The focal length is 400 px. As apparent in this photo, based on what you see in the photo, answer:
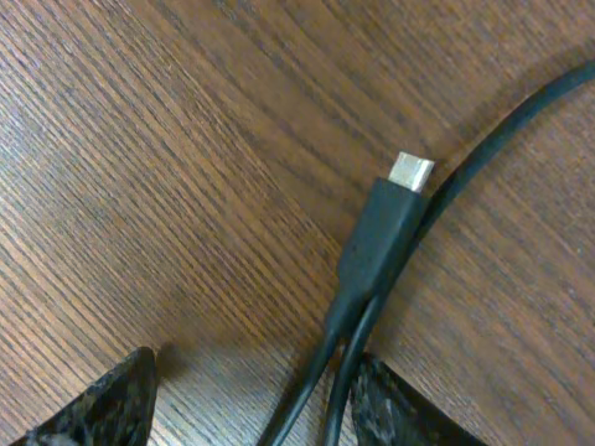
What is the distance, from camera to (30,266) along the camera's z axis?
89 millimetres

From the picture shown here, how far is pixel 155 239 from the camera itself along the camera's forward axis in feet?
0.305

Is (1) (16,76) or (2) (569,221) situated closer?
(1) (16,76)

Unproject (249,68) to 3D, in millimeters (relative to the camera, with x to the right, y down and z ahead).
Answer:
(-11, -36, 92)

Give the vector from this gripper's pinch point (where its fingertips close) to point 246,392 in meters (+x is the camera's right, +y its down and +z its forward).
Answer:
(-0.003, 0.007, 0.004)

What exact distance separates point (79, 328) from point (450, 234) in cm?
9.3

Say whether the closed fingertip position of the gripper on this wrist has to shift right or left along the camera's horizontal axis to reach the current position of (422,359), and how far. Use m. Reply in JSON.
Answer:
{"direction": "right", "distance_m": 0.041}

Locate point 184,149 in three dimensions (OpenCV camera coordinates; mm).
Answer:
(-27, -17, 92)

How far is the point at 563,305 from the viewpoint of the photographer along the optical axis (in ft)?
0.353

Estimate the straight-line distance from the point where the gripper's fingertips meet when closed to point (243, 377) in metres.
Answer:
0.006

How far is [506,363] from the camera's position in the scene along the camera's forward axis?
0.351 feet

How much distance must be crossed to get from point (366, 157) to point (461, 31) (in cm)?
3.7

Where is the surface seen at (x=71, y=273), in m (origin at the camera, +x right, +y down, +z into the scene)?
(-0.054, 0.012, 0.091)

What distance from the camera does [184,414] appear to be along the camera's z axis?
0.320ft

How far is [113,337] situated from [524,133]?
11.1 centimetres

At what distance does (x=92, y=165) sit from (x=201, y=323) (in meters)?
0.046

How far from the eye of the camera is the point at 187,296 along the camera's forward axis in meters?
0.095

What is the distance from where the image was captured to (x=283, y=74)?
0.307ft

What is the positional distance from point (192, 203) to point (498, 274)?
0.253 ft

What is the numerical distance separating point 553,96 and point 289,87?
6.3cm

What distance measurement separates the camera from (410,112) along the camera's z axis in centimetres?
9.8

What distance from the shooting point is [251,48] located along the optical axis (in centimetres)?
9.2

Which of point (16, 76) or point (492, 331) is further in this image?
point (492, 331)
